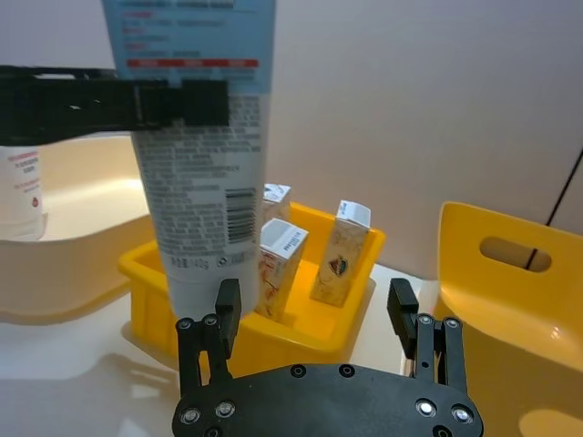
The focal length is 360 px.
the carton near (331, 289) length (inches):
4
the tube near (203, 177)-the deep yellow bin near (521, 314) closer to camera:
tube
3D distance between the deep yellow bin near (521, 314) and the yellow tray near (266, 339) (inches):
15
est. distance the tube near (203, 177) to the carton near (331, 289) (inches):
10
